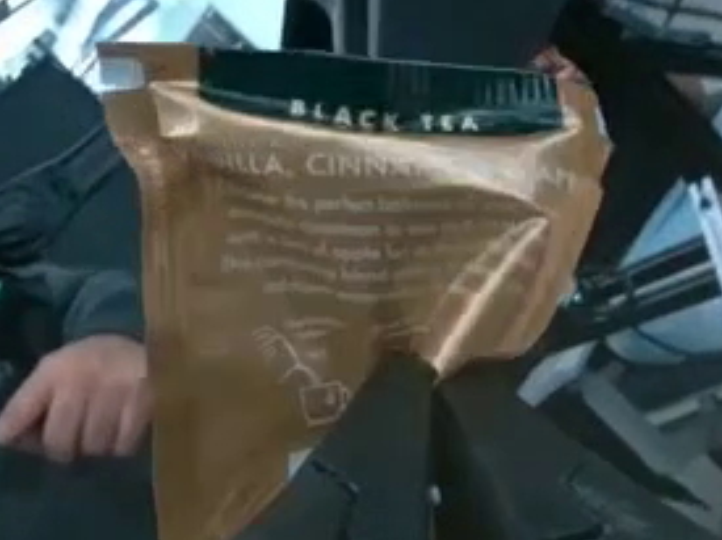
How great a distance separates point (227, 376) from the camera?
0.105 meters

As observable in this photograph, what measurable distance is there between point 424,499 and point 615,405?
4.319 feet

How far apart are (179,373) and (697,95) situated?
620 millimetres

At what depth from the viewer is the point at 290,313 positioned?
0.347 ft

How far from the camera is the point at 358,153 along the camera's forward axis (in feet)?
0.322

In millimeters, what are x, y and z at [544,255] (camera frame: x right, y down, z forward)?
(22, -2, 103)

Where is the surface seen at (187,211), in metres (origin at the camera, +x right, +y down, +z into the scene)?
(-0.021, -0.007, 0.100)

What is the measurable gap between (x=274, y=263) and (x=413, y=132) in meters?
0.023

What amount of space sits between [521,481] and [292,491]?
0.063ft

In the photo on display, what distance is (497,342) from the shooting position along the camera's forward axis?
0.105 m

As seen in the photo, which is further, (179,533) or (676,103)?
(676,103)

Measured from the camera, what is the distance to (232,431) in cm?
10.6

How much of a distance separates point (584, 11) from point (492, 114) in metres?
0.557

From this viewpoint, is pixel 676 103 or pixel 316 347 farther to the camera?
pixel 676 103

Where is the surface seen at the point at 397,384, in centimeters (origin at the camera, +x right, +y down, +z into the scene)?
(0.4, 1.2, 9.4)

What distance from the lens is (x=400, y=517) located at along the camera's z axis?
65 mm

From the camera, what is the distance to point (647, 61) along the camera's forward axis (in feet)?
2.014

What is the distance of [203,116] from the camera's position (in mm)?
97

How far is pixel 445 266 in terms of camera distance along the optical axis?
0.104 metres
